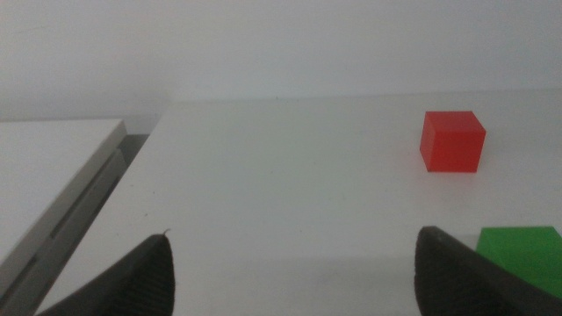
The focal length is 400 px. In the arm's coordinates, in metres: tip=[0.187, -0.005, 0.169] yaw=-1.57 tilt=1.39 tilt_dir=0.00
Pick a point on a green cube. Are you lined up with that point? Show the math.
Green cube: at (522, 248)
Where the gripper would land if lowered vertically: below the image
Gap right in the image ≈ 0.150 m
Gap up in the image ≈ 0.101 m
Image right, in the arm's axes = (cos(yaw), sin(yaw)) = (cos(-1.57), sin(-1.57)) = (0.001, -1.000)
Image up, in the arm's axes = (-sin(yaw), cos(yaw)) = (1.000, 0.001)
Move = gap right · image right + gap up · image up = 0.150 · (0.001, -1.000) + 0.101 · (1.000, 0.001) = (0.101, -0.150) m
Target = tip + move = (0.187, -0.005) + (0.101, -0.150) = (0.288, -0.155) m
Distance to move = √(0.101² + (-0.150)²) = 0.181 m
Lined up (within 0.02 m)? 0.181 ≥ 0.02, so no
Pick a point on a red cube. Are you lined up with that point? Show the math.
Red cube: at (453, 134)
Where the gripper would land if lowered vertically: below the image
Gap right in the image ≈ 0.172 m
Gap up in the image ≈ 0.272 m
Image right, in the arm's axes = (cos(yaw), sin(yaw)) = (cos(-1.57), sin(-1.57)) = (0.001, -1.000)
Image up, in the arm's axes = (-sin(yaw), cos(yaw)) = (1.000, 0.001)
Move = gap right · image right + gap up · image up = 0.172 · (0.001, -1.000) + 0.272 · (1.000, 0.001) = (0.272, -0.172) m
Target = tip + move = (0.187, -0.005) + (0.272, -0.172) = (0.459, -0.177) m
Distance to move = √(0.272² + (-0.172)²) = 0.322 m
Lined up (within 0.02 m)? 0.322 ≥ 0.02, so no
